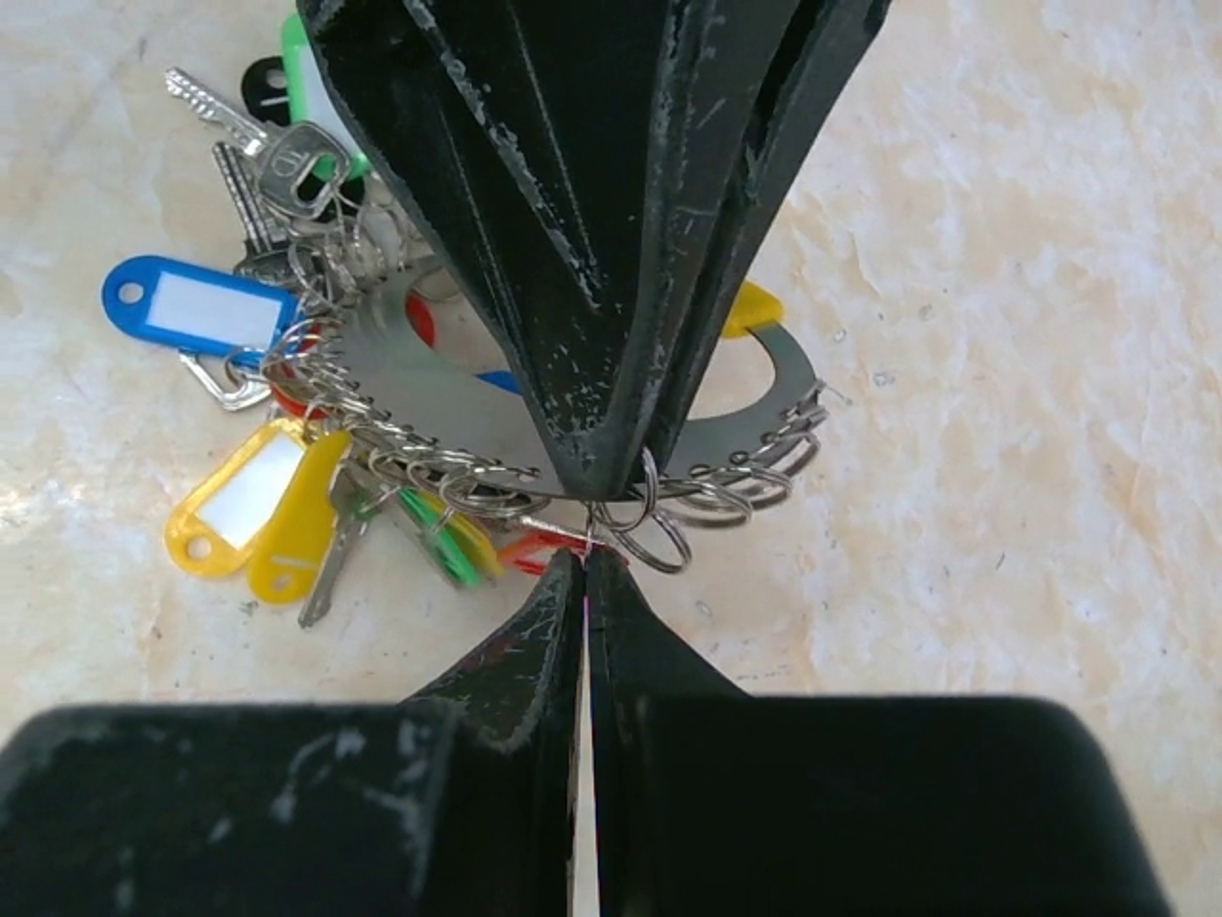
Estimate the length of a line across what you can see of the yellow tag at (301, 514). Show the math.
Physical size ≈ 1.5 cm
Endpoints: (279, 505), (333, 528)
Size in the image = √((333 − 279)² + (528 − 505)²) = 59 px
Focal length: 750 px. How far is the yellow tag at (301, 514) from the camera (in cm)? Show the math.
Distance = focal length × physical size ÷ size in the image = 750 × 1.5 ÷ 59 = 19.1 cm
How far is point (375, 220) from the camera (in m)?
0.210
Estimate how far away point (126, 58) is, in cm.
19.5
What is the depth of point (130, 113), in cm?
19.4
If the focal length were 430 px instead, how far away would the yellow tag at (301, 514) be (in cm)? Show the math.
Distance = focal length × physical size ÷ size in the image = 430 × 1.5 ÷ 59 = 10.9 cm
